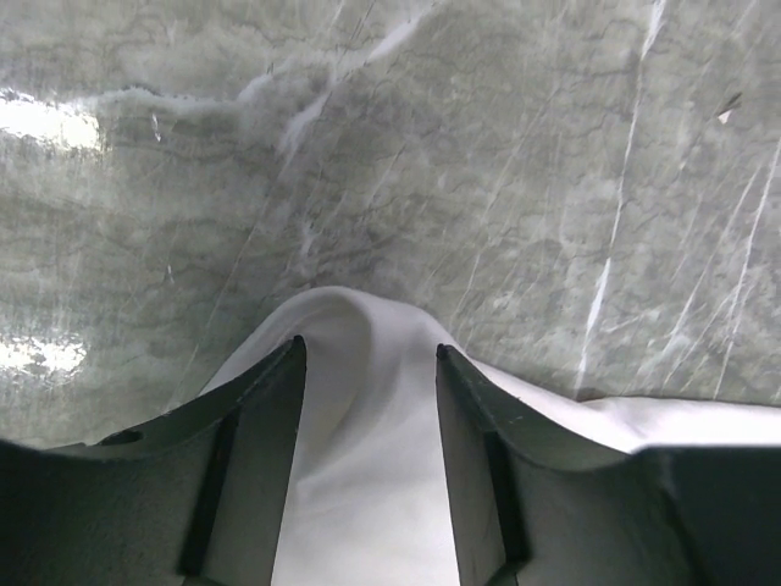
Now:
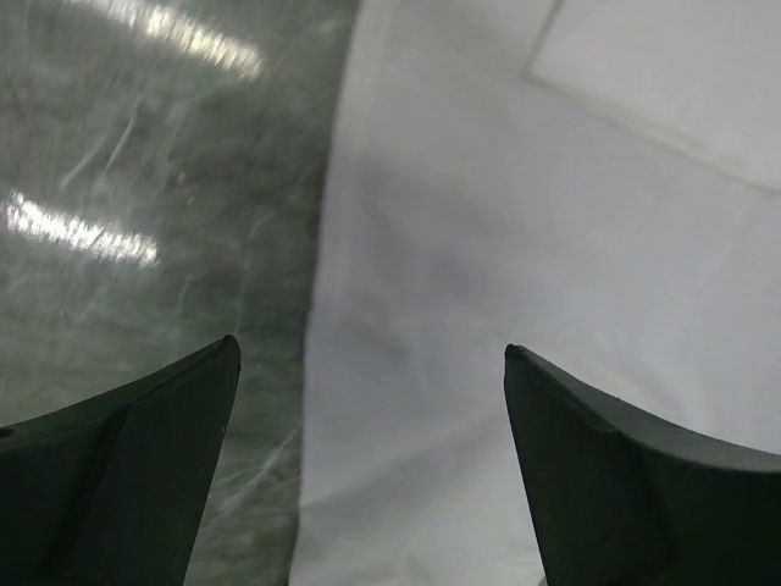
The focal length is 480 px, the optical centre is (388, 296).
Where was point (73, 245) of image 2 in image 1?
out of view
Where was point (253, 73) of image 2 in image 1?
out of view
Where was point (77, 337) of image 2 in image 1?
out of view
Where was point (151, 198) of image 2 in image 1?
out of view
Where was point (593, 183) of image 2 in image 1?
out of view
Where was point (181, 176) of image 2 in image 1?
out of view
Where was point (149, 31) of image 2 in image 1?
out of view
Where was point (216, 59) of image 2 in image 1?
out of view
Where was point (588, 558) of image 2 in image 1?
on the gripper
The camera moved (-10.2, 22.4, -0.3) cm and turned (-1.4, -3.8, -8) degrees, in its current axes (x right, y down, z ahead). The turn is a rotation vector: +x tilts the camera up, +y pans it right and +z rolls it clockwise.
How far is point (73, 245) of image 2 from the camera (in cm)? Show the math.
In image 1: out of view, so can't triangulate
Depth by eye ≈ 17.3 cm
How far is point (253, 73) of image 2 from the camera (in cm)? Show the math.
In image 1: out of view, so can't triangulate
Depth by eye ≈ 17.1 cm
